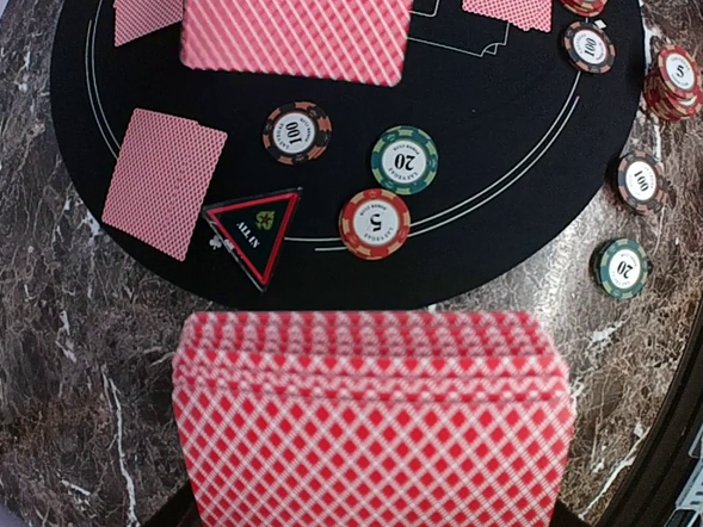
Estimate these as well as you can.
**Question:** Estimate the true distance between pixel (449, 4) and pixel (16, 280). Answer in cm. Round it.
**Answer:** 42

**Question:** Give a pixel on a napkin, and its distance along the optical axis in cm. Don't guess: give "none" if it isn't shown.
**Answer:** none

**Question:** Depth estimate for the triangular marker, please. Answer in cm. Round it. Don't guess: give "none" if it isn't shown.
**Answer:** 25

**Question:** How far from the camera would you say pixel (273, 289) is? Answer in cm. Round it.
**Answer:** 26

